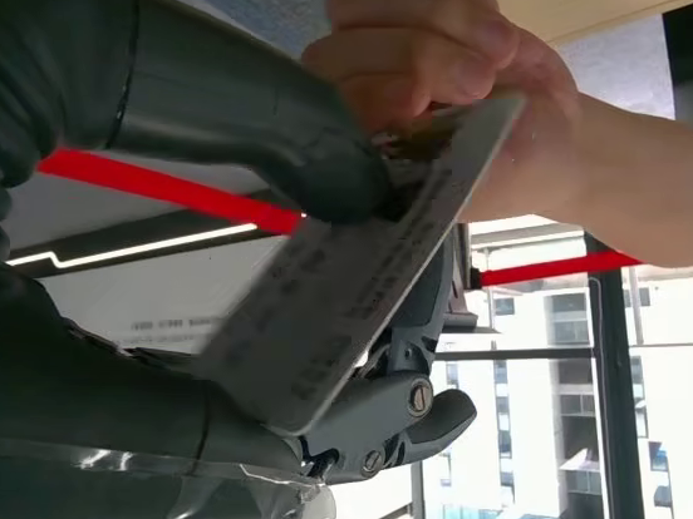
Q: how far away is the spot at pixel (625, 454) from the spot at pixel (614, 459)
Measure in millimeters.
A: I'd say 65 millimeters.
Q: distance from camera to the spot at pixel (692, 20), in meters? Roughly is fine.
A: Maybe 0.80 meters.
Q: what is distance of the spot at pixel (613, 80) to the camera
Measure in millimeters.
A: Approximately 2130 millimeters.
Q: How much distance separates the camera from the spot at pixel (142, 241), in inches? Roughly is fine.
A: Maybe 166 inches.
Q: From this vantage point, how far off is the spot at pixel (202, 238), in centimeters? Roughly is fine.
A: Estimated at 383 centimeters.
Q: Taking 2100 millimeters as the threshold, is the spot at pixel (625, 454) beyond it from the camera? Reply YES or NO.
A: YES
